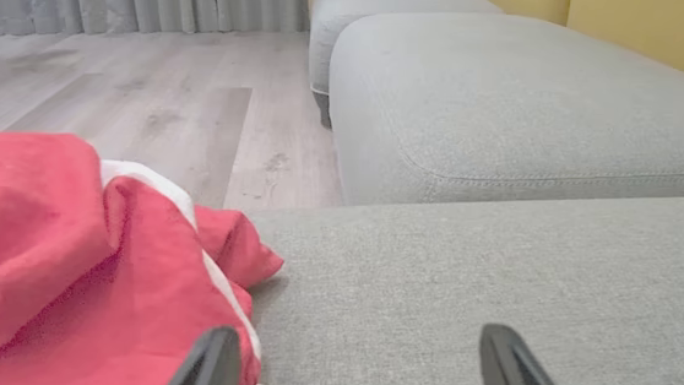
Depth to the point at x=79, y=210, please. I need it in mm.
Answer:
Somewhere near 211 mm.
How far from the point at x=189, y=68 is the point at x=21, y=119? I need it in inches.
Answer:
Just about 34.9 in.
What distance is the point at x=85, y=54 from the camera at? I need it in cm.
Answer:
Maybe 308.0 cm.
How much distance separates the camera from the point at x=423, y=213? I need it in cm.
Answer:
43.8 cm from the camera.
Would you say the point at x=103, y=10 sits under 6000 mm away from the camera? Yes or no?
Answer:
yes
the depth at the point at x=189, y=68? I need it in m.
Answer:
Maybe 2.774 m.
